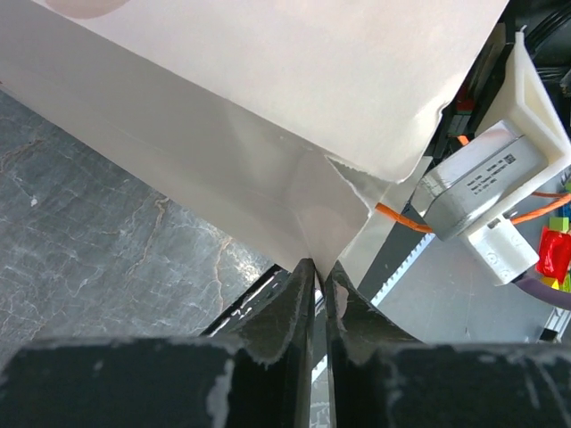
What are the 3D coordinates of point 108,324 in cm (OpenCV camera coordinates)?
(-13.3, 8.3, 30.4)

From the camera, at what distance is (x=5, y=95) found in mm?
264

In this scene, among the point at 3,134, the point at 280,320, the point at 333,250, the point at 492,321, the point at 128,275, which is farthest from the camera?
the point at 492,321

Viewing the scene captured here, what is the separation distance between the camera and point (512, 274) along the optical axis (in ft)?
0.503

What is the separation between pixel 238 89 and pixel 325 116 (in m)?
0.026

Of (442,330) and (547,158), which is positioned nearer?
(547,158)

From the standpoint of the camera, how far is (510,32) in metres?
0.132

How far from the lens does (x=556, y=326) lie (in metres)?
0.733

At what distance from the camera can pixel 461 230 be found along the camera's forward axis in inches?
5.48

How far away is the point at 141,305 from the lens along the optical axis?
316mm

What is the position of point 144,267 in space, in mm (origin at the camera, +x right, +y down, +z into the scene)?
(-110, 42, 315)

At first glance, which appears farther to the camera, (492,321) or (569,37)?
(492,321)

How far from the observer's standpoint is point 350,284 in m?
0.109

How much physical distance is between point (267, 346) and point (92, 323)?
0.273 m

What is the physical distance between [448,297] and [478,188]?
45.0 centimetres

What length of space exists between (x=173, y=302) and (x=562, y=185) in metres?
0.772

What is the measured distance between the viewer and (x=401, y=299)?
0.476m

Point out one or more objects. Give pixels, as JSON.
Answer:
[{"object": "bag", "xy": [234, 107]}]
